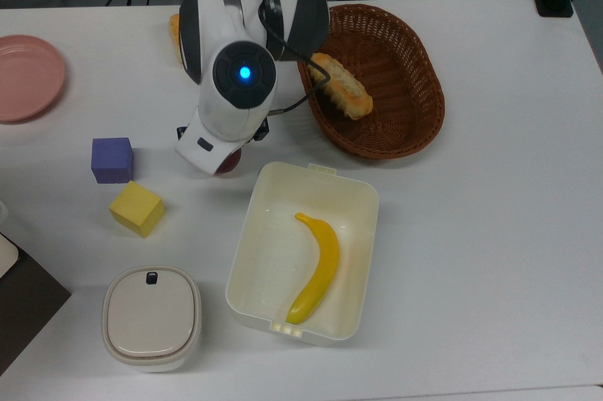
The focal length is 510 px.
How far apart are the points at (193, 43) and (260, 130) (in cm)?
23.9
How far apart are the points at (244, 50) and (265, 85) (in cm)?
4.2
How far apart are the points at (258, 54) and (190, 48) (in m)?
0.091
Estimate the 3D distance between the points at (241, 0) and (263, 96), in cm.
12.2
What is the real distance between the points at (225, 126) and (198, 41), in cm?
9.9
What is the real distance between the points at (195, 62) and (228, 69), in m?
0.066
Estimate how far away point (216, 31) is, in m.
0.558
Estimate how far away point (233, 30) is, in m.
0.554
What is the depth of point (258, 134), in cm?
80.4
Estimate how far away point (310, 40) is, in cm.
60.4
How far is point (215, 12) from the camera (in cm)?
57.0
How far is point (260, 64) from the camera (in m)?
0.541
